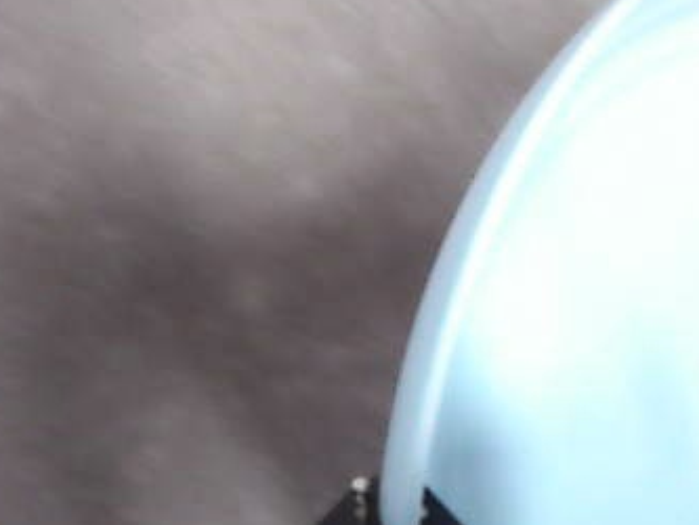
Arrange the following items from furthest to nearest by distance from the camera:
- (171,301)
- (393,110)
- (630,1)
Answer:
(393,110)
(171,301)
(630,1)

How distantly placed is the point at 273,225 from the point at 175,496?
0.081m

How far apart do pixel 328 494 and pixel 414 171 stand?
0.100 meters

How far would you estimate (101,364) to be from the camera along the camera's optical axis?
0.258 metres

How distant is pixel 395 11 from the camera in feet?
1.020

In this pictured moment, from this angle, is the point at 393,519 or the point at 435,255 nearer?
the point at 393,519

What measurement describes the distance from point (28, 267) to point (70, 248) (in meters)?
0.012

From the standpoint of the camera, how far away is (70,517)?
0.242 metres

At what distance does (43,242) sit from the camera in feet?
0.892

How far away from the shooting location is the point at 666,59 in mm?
162

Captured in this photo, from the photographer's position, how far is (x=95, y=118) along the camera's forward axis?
0.289 m

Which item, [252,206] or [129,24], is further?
[129,24]

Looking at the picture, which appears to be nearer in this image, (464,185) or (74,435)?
(74,435)

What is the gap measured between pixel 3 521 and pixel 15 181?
0.096 m

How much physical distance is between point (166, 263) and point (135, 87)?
0.195 feet

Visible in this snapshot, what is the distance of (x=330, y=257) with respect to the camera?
0.272 metres

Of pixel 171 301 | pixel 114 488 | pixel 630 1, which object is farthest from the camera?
pixel 171 301

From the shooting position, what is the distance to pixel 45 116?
0.947ft

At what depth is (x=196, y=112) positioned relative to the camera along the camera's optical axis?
0.291 m

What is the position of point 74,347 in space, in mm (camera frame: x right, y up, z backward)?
(-74, -23, -260)

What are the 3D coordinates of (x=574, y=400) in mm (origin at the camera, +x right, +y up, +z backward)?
(37, -23, -156)

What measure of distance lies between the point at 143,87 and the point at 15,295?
7.4 centimetres

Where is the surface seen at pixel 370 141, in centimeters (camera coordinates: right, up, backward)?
(0.6, 3.6, -28.9)
